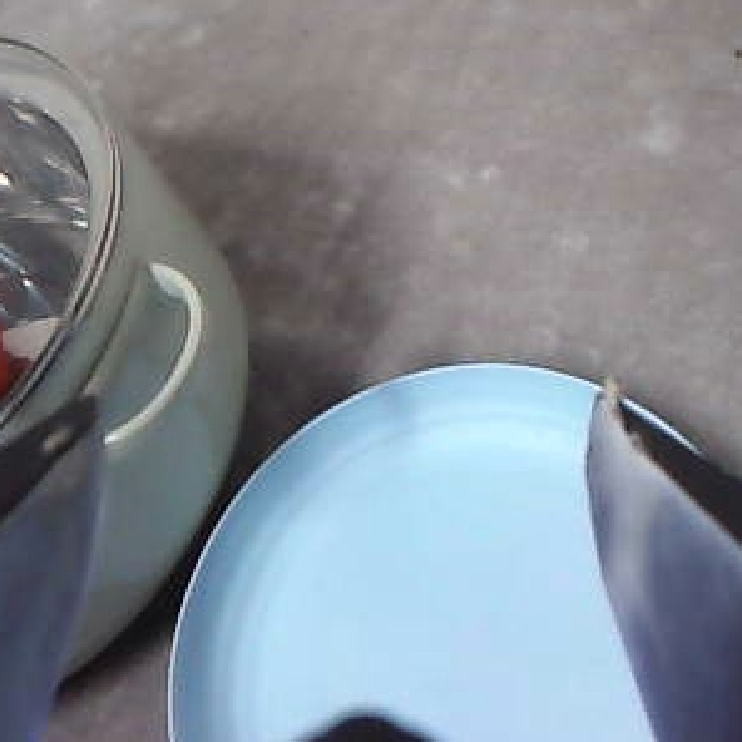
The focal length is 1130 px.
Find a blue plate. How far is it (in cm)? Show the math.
Position in the image: (404, 572)
Edges: (422, 374), (422, 735)
Size in the image = 735 - 374 = 361 px
Real size: about 12.2 cm
Distance = focal length * real size / size in the image = 1130 * 12.2 / 361 = 38.2 cm
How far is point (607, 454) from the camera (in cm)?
12.0
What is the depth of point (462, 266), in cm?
47.8
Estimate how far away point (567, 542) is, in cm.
39.1
